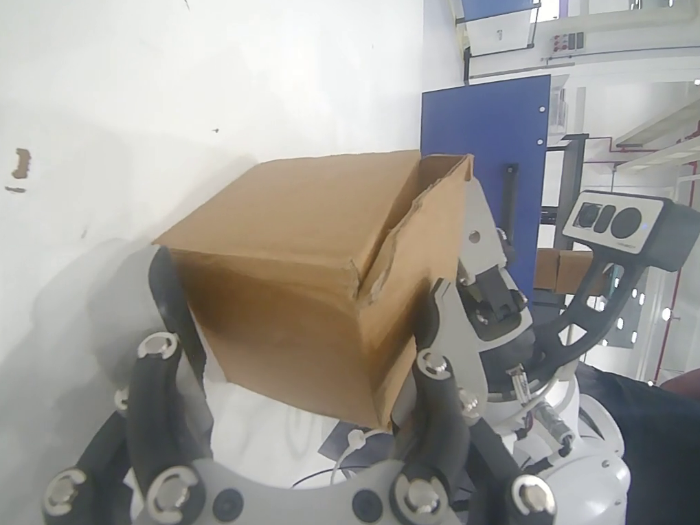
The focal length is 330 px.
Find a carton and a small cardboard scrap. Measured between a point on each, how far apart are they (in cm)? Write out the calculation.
Carton: at (287, 225), depth ≈ 10.5 cm
Small cardboard scrap: at (23, 165), depth ≈ 8.5 cm
Gap in the image plane ≈ 7.2 cm
Depth gap = 10.5 − 8.5 = 2.0 cm
Distance = √(gap in the image plane² + depth gap²) = √(7.2² + 2.0²) = 7.5 cm
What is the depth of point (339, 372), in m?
0.108
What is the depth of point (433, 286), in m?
0.123
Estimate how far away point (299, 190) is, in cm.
12.6
